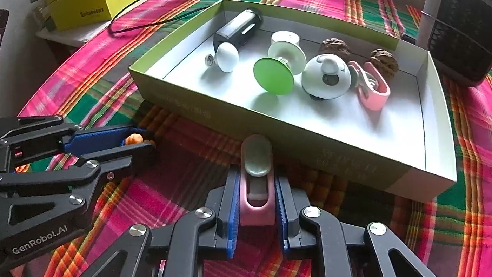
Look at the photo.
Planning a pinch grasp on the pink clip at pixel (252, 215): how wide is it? 1.7 cm.
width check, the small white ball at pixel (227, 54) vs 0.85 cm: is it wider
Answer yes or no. Yes.
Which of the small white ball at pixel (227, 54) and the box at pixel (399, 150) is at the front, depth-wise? The box.
